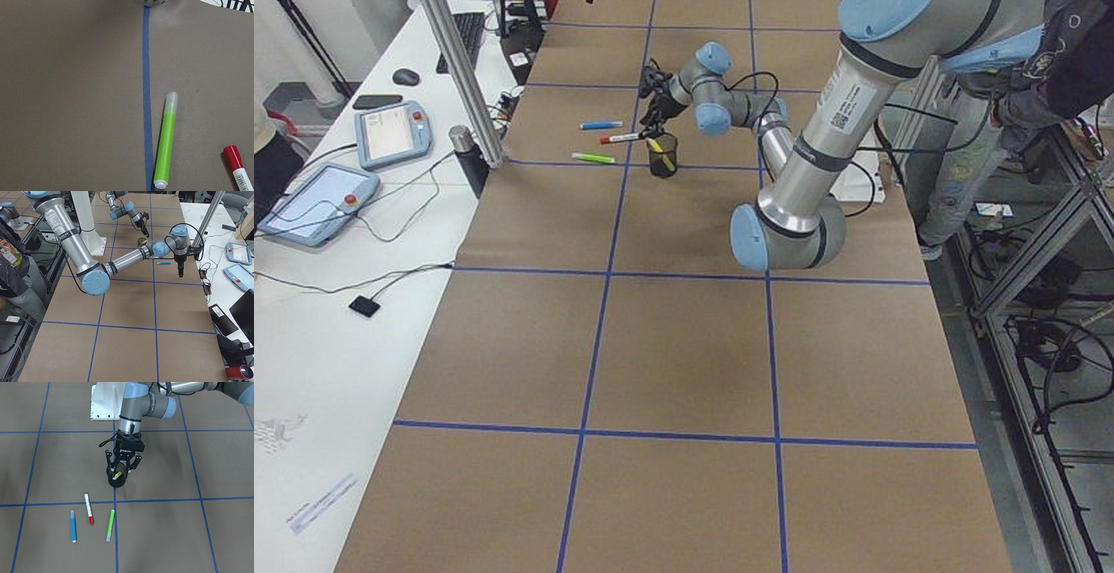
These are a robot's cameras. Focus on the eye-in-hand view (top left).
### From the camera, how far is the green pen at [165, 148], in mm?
348 millimeters

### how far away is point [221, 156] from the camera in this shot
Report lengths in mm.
365 millimeters

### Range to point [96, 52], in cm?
43.8 centimeters

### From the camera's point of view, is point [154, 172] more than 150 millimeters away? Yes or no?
Yes

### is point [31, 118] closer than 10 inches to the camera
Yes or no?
No

